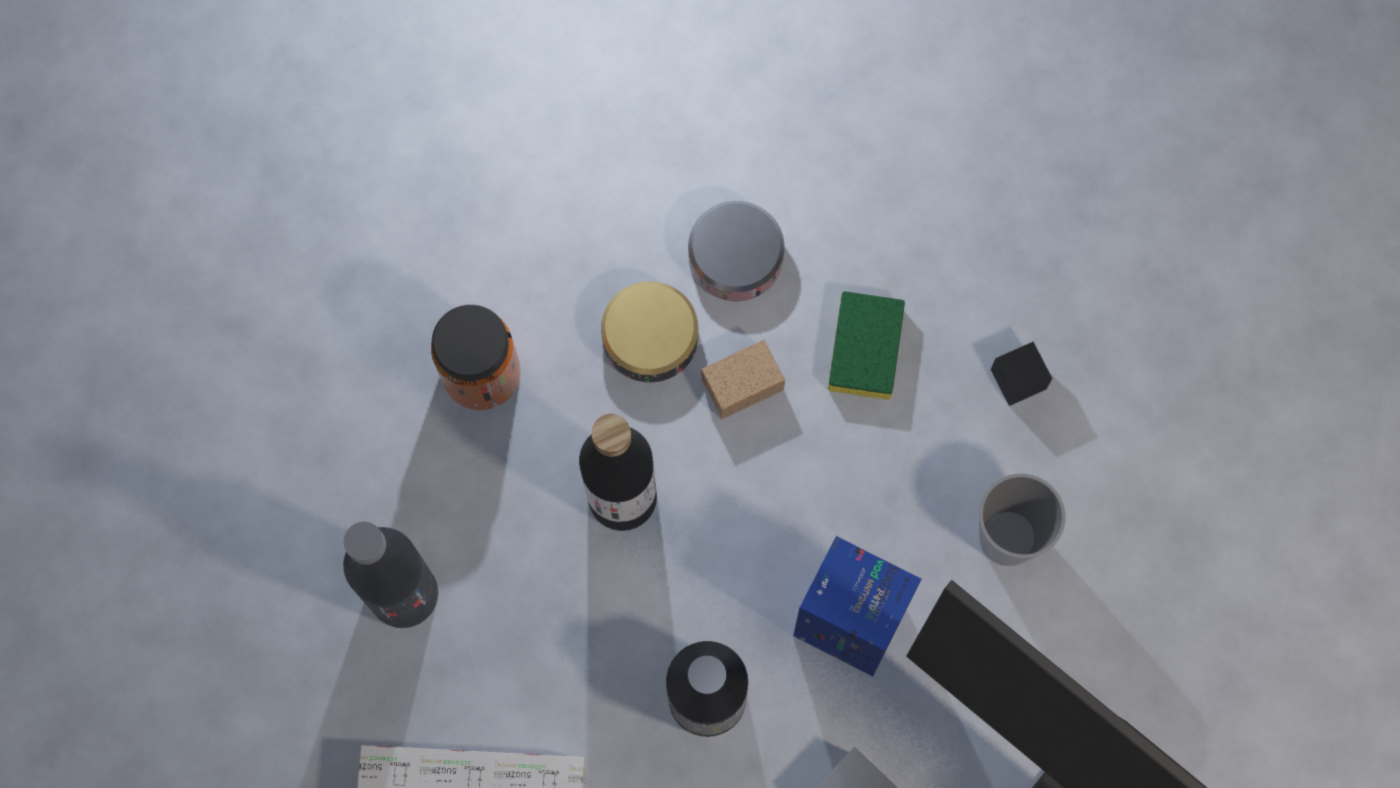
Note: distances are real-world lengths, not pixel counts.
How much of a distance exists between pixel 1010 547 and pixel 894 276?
0.264 meters

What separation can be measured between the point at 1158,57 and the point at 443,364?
717 millimetres

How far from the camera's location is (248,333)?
1.995 metres

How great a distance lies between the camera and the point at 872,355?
6.433 ft

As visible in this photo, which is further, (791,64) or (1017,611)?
(791,64)

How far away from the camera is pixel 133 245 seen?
201.7cm

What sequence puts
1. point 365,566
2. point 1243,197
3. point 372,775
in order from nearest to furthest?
point 365,566 < point 372,775 < point 1243,197

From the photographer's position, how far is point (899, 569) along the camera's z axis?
1.790 m

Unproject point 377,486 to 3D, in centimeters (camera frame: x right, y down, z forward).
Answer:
(-28.0, 8.0, 195.8)

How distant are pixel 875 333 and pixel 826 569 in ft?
0.872

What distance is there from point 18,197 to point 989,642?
3.276 feet

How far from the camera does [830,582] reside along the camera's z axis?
178.7cm

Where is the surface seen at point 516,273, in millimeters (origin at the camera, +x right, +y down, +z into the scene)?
(-164, -107, 2008)

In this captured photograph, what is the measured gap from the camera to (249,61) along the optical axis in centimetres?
206.2

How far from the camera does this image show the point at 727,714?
1.806 meters

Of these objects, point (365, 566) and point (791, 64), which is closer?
point (365, 566)

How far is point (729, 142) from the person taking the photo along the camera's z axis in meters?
2.039
